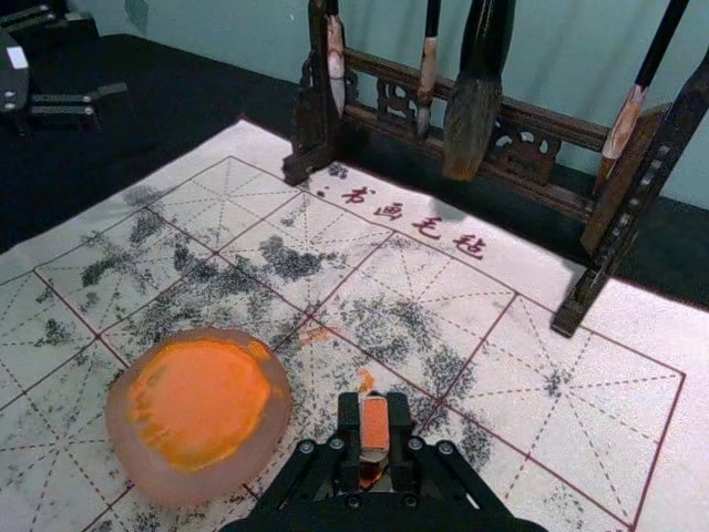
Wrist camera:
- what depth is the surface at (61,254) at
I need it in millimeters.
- 344 mm.
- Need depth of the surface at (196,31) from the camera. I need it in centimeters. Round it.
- 60 cm.
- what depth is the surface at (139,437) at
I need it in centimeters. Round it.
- 22 cm.
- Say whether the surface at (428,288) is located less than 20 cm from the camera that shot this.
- No.
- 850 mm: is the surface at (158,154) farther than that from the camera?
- No.
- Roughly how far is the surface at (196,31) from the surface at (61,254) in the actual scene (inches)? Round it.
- 16 in.
